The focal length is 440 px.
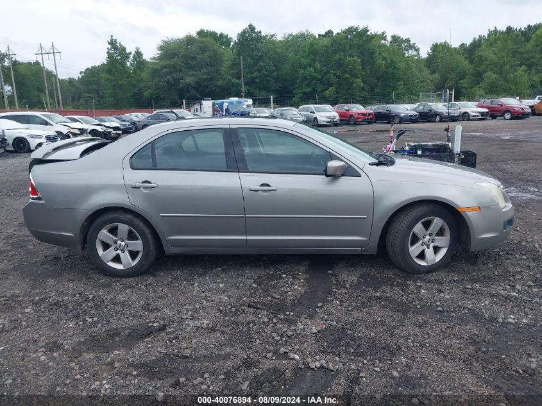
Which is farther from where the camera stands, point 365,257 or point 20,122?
point 20,122

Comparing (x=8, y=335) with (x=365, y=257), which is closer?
(x=8, y=335)

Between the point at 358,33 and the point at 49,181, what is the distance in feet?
207

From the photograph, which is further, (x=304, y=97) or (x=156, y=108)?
(x=156, y=108)

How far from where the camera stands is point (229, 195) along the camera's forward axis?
439 cm

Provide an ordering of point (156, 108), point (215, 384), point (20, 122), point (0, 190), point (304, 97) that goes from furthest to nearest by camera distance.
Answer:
point (156, 108) > point (304, 97) > point (20, 122) > point (0, 190) > point (215, 384)

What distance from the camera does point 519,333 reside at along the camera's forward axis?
3393mm

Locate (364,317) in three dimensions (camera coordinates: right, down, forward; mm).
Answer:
(778, 955, 3717)

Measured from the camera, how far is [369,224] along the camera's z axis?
4395 millimetres

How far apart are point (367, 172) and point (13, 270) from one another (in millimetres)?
4039

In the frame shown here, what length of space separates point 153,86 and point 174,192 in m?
73.3

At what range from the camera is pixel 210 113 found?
44.3 m

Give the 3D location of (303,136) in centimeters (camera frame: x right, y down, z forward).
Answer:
(33, -67, 454)

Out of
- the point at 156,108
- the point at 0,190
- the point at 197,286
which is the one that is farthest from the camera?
the point at 156,108

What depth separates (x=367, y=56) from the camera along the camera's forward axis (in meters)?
62.2

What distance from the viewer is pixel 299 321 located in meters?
3.67

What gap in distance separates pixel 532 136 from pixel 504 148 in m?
4.87

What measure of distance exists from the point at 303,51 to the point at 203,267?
68.6 m

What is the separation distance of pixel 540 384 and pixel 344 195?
2183mm

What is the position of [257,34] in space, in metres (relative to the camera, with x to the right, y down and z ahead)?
(-2.17, -27.11, 71.44)

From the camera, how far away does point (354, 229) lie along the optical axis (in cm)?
441

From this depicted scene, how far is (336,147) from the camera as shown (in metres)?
4.57

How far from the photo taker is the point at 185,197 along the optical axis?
14.5 ft
